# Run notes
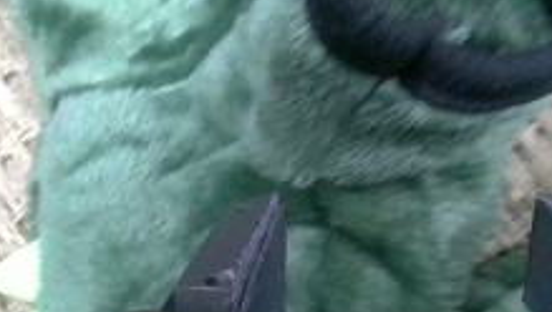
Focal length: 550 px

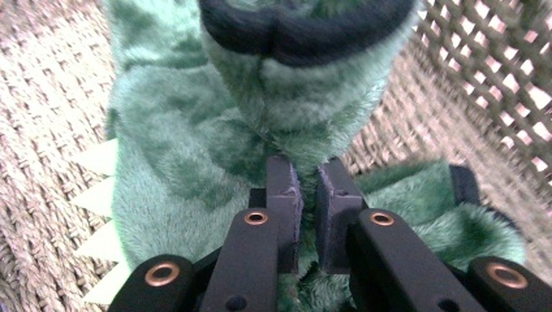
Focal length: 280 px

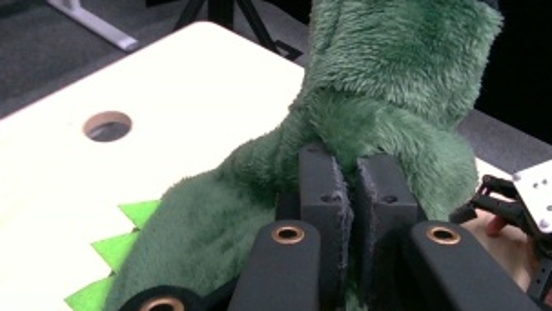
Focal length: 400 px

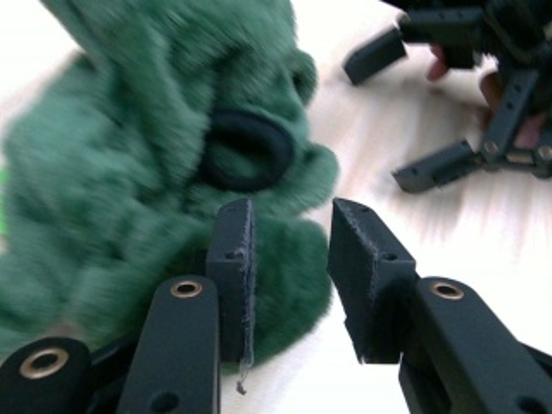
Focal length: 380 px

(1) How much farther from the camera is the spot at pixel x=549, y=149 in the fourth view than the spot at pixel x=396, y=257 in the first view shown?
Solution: 5.8 centimeters
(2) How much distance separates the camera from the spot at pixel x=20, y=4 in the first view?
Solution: 18.3 centimeters
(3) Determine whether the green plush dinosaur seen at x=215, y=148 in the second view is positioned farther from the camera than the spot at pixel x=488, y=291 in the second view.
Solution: yes
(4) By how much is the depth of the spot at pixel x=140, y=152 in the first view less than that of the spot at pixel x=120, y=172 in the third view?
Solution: 26.1 centimeters
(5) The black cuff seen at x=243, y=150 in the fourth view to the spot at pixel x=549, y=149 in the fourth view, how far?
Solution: 14.0 centimeters
